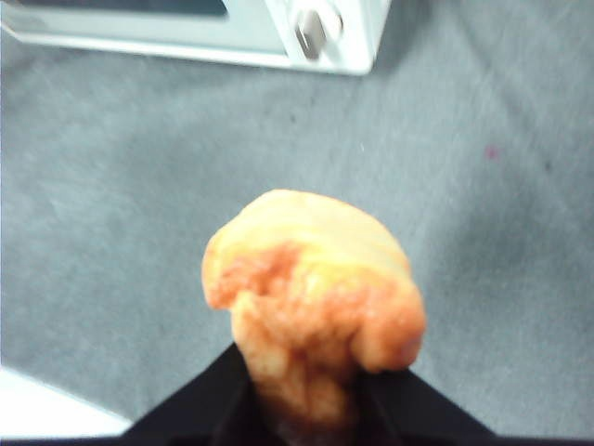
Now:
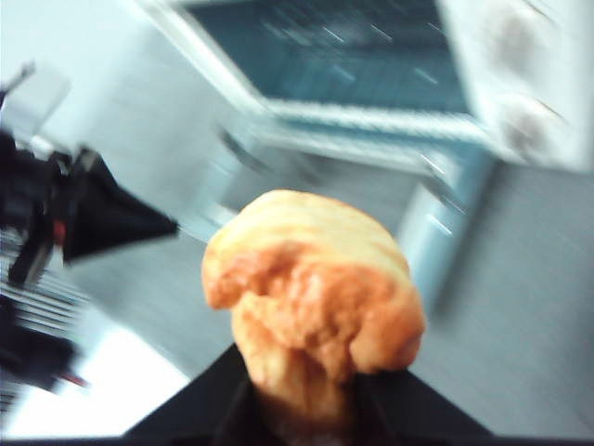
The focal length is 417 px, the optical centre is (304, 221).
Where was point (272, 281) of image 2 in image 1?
moved
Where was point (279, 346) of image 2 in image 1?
moved
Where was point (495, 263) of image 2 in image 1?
[294, 174]
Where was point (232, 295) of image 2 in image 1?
moved
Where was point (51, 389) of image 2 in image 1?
out of view
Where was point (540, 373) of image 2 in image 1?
hidden
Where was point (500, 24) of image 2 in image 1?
out of view
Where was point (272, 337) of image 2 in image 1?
moved
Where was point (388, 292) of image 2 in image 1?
moved
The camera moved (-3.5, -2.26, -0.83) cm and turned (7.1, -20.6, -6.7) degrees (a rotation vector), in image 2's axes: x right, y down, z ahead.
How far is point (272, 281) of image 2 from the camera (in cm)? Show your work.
Match in image 1: it moved, so can't triangulate
Depth ~ 7.8 cm
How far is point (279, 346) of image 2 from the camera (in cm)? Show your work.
Match in image 1: it moved, so can't triangulate
Depth ~ 7.8 cm
